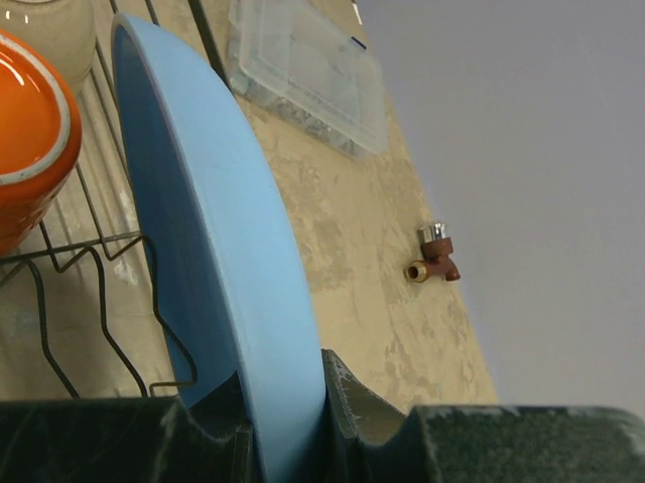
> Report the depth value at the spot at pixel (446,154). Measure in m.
Approx. 0.625 metres
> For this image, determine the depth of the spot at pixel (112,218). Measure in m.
Approx. 0.298 metres
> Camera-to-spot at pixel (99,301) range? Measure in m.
Approx. 0.277 metres
